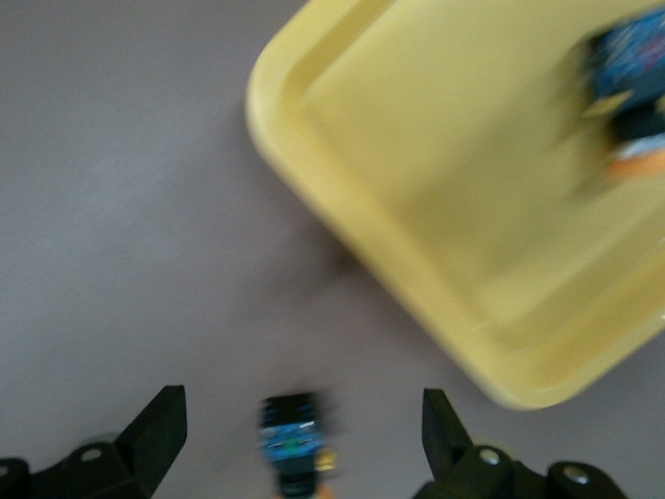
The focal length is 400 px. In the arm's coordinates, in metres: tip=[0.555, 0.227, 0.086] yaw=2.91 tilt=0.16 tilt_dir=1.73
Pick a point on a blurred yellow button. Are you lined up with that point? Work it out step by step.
Blurred yellow button: pixel (604, 106)
Spot straight below the gripper: (307, 312)
Error right in the picture ~ 0.155 m
Error up in the picture ~ 0.117 m
Picture right, in the arm's axes = (cos(yaw), sin(yaw)) = (cos(2.91), sin(2.91)) = (-0.973, 0.230)
Picture up, in the arm's axes = (-sin(yaw), cos(yaw)) = (-0.230, -0.973)
Move = error right * picture right + error up * picture up = 0.155 * (-0.973, 0.230) + 0.117 * (-0.230, -0.973) = (-0.178, -0.078) m
New position = tip + move = (0.555, 0.227) + (-0.178, -0.078) = (0.377, 0.149) m
Distance to move = sqrt((-0.178)**2 + (-0.078)**2) = 0.194 m
Lined up (within 0.02 m)? 0.194 >= 0.02, so no
